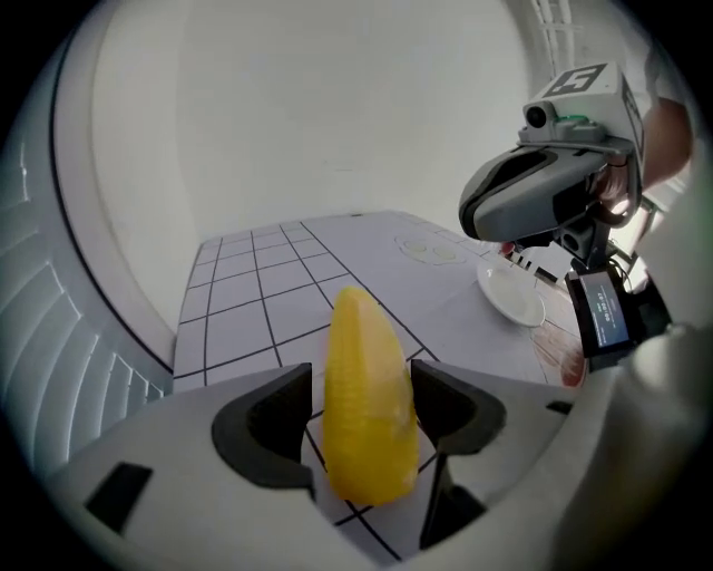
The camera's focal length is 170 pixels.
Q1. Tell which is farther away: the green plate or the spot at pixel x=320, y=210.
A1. No green plate visible

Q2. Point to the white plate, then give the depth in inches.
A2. x=515, y=299, 8.2 inches

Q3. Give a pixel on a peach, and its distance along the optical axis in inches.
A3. No peach visible

